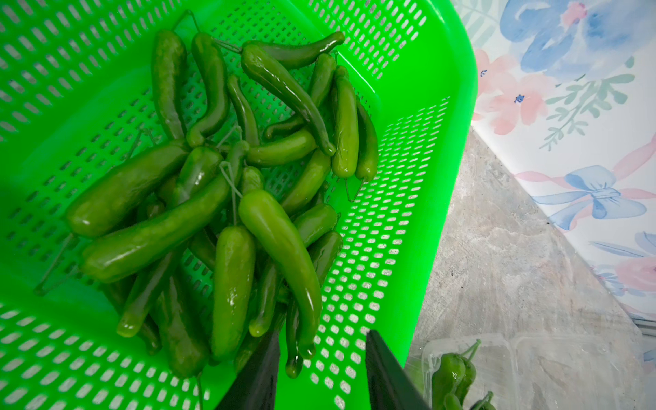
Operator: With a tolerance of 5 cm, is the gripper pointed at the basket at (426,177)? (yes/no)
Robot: no
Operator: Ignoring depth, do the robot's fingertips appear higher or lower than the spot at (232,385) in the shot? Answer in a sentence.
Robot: The robot's fingertips are higher in the shot.
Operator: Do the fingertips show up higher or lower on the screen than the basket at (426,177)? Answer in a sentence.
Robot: The fingertips are lower in the 2D image.
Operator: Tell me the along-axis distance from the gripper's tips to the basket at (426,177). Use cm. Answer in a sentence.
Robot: It's 10.1 cm.
